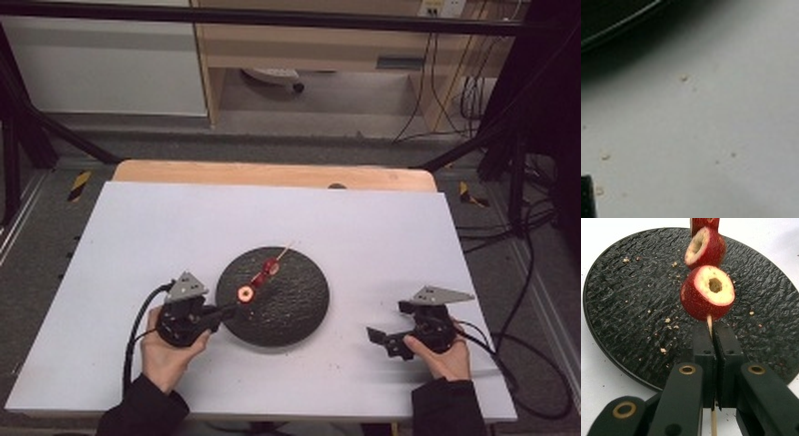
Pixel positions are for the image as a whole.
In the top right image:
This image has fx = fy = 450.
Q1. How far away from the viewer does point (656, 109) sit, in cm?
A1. Approximately 16cm.

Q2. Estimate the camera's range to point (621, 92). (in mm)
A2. Approximately 177mm.

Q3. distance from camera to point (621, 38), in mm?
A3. Approximately 199mm.

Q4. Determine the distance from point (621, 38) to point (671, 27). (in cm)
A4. Approximately 2cm.

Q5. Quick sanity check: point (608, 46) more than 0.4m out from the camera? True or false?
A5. False.

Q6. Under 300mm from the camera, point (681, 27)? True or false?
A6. True.

